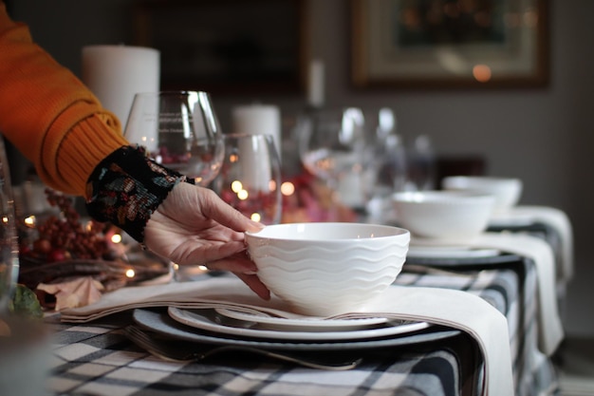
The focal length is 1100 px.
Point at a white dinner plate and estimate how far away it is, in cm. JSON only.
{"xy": [250, 331], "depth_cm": 94.0}
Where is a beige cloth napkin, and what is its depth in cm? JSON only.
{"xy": [542, 271], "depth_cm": 142.2}
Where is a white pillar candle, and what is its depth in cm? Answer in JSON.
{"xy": [120, 75], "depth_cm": 139.9}
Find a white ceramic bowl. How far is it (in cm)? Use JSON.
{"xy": [327, 263], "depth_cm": 97.0}
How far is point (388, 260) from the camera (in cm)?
99.1
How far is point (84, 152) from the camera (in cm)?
118.3
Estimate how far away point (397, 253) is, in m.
0.999
